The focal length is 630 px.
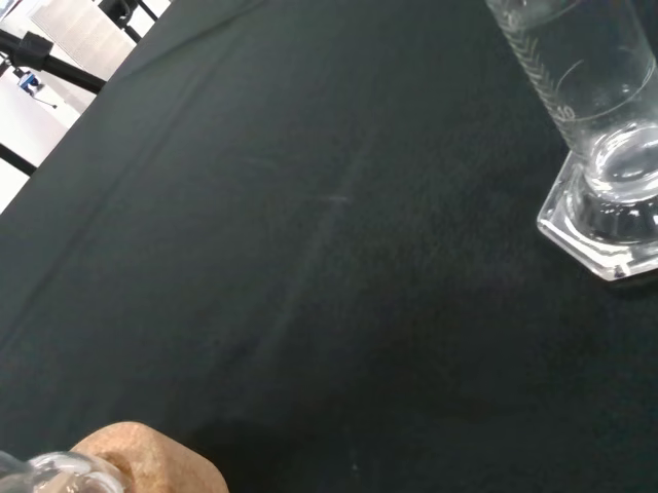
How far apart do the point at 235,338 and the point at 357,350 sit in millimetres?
67

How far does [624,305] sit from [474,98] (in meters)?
0.127

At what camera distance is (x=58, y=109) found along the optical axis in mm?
3868

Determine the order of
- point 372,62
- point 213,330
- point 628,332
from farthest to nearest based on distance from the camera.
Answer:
point 372,62, point 213,330, point 628,332

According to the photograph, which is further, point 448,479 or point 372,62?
point 372,62

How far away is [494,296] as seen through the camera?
192 mm

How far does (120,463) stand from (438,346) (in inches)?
4.18

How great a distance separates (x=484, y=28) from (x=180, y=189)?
0.205 metres

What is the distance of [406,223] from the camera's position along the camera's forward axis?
9.42 inches

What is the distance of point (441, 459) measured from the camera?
6.65 inches

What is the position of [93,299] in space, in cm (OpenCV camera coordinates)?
(-13.9, 3.0, 36.8)

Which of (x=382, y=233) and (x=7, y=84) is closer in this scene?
(x=382, y=233)

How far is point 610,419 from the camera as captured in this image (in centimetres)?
14.9

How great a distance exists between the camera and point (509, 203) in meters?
0.213

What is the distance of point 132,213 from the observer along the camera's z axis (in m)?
0.418

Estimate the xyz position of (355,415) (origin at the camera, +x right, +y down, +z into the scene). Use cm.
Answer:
(0.7, 5.2, 19.6)

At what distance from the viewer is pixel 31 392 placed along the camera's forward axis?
34.0 cm

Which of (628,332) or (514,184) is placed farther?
(514,184)

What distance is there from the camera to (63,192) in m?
0.545

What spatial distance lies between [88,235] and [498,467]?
1.168 ft

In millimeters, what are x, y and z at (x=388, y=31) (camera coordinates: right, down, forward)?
(32, -123, 357)

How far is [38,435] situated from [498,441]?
23.8 cm

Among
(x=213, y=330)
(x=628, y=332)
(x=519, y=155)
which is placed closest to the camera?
(x=628, y=332)
